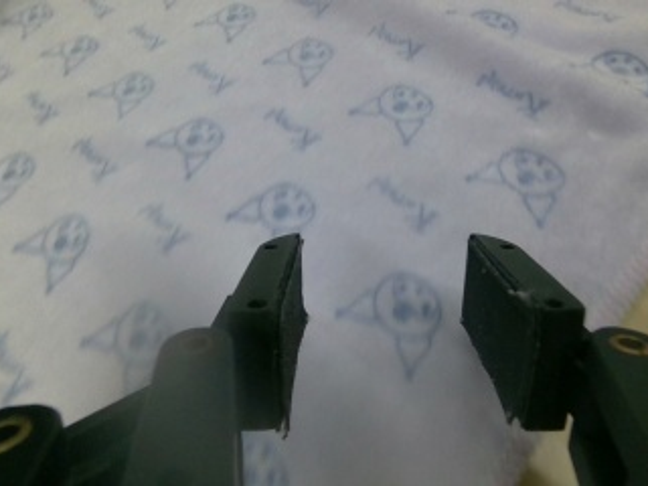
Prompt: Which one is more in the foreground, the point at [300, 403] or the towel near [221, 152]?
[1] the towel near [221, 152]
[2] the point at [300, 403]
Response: 2

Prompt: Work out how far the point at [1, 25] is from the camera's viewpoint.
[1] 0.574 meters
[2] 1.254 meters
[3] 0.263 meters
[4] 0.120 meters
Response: 3

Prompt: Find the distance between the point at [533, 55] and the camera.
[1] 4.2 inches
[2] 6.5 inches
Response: 2

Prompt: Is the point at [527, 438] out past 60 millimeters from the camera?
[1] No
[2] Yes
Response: 2

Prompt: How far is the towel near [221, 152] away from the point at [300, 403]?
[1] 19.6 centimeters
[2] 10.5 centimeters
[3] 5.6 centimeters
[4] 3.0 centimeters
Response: 2

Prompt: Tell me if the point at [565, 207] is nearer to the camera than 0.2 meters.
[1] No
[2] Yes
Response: 2

